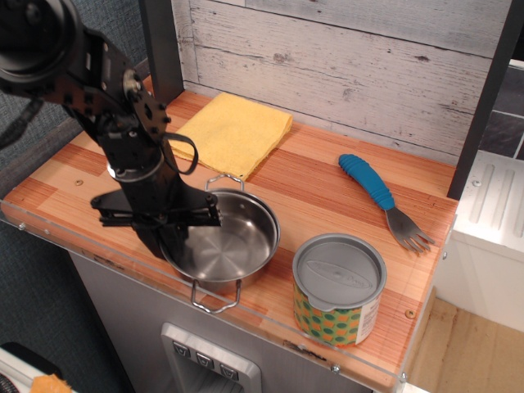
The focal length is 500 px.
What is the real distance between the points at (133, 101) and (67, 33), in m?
0.08
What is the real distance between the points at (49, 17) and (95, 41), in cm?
5.4
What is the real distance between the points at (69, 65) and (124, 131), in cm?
8.3
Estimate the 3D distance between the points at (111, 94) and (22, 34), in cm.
7.8
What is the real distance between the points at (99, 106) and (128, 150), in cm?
5.0
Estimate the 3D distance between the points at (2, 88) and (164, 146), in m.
0.13
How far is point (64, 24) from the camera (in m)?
0.23
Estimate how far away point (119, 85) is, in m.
0.29
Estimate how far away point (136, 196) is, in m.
0.37
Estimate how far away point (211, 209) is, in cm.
39.2
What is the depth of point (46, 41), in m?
0.22
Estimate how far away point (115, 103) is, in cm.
28.9
